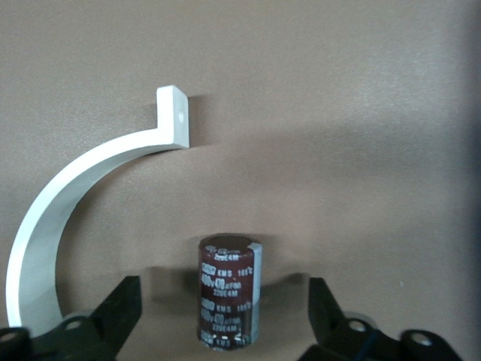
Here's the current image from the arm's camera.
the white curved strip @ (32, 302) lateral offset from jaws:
9 cm to the left.
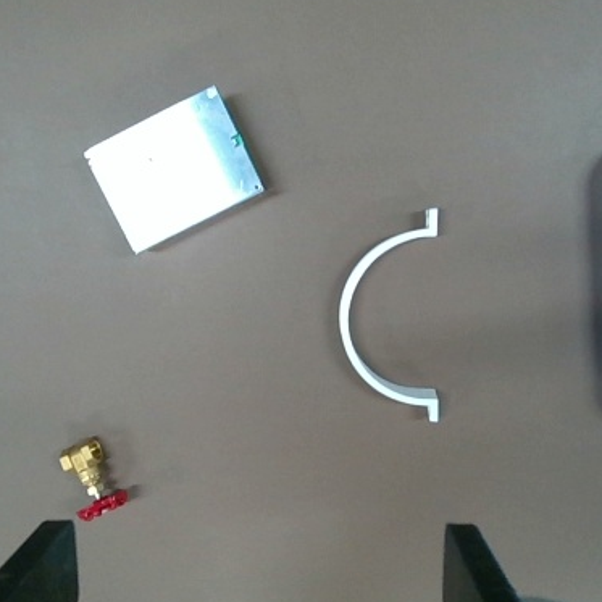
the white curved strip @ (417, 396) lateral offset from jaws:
12 cm to the right.
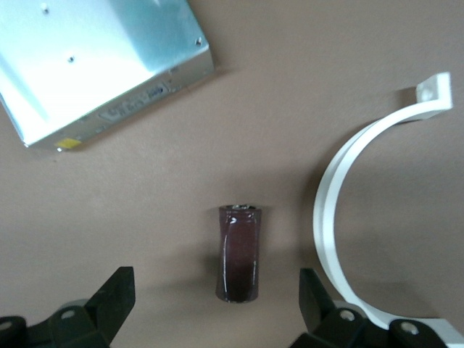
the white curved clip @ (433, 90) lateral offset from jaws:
14 cm to the right.
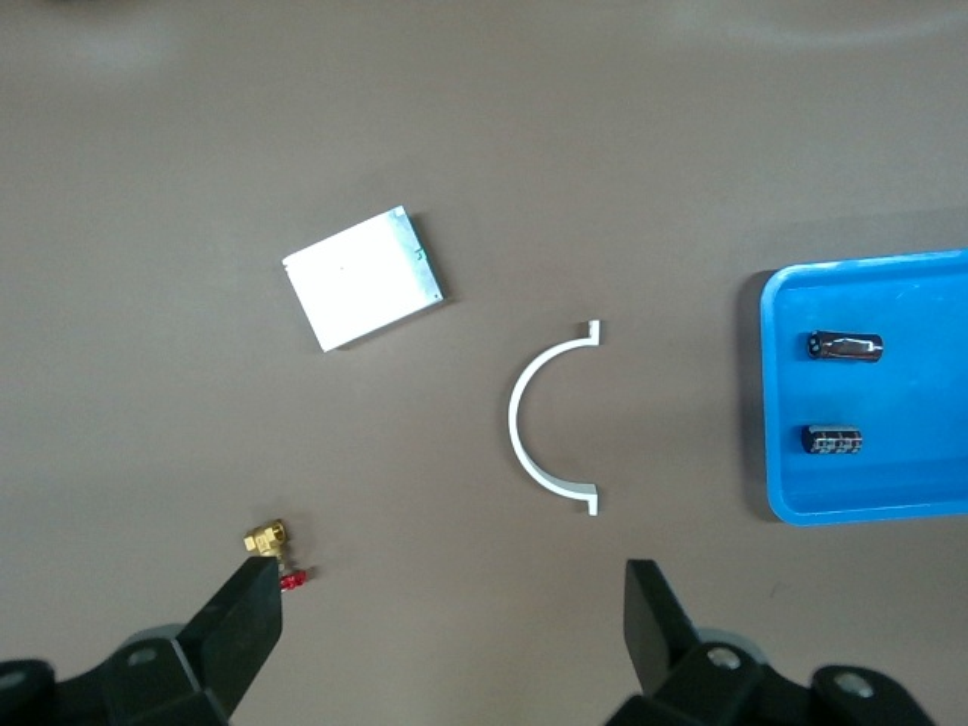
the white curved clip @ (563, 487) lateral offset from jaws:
9 cm to the right.
